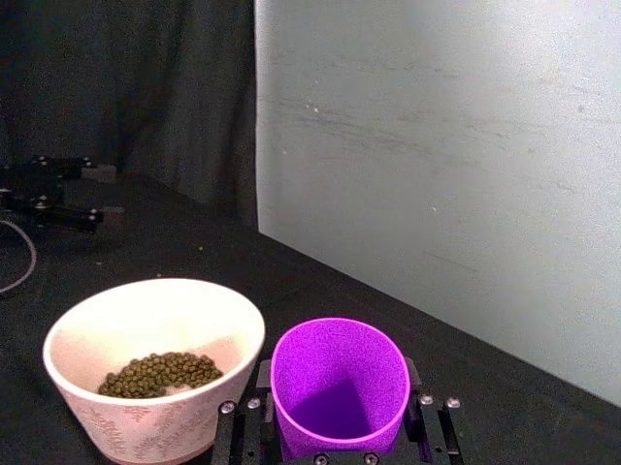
<question>Estimate the distance from the camera to the point at 109,347. Give it in millimeters.</question>
<answer>280</answer>
<question>Estimate the distance from the camera to the point at 478,148. Give it in millimeters.</question>
<answer>655</answer>
<question>Estimate the distance from the camera to the point at 506,153. Give it in millimeters.</question>
<answer>628</answer>
<question>Estimate the distance from the camera to the point at 412,221. Give it in millimeters.</question>
<answer>766</answer>
<question>Estimate the distance from the camera to the point at 292,325. Give it in millimeters.</question>
<answer>409</answer>
